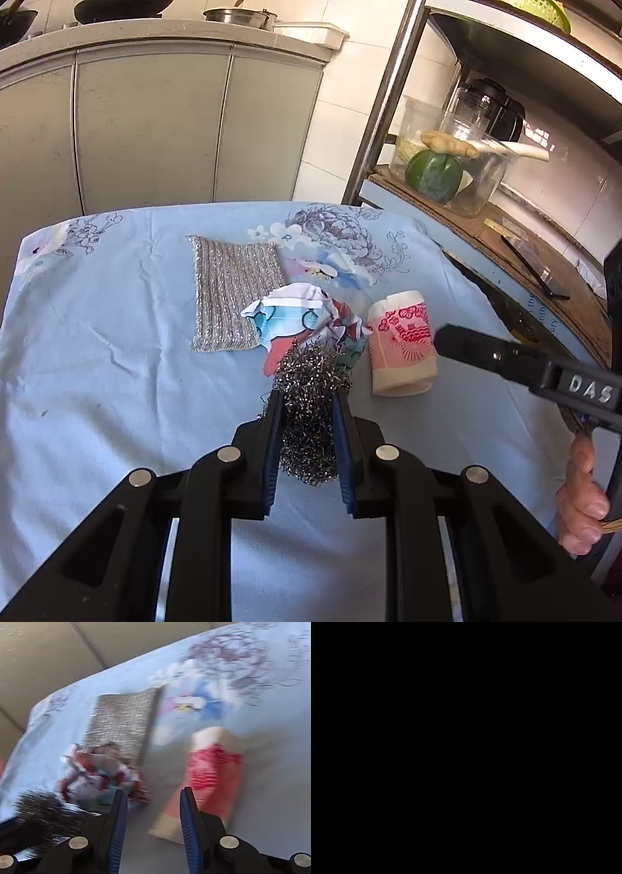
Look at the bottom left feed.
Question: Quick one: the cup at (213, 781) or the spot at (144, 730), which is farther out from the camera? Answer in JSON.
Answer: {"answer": "spot at (144, 730)"}

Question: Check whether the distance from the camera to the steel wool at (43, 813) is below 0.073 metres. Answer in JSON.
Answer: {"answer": false}

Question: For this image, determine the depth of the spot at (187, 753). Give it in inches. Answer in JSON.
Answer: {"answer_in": 9}

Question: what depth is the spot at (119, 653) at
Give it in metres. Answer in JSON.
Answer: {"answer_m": 0.77}

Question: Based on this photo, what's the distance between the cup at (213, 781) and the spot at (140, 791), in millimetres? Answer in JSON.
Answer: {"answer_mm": 64}

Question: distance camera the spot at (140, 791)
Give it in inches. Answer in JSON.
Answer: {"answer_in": 8}

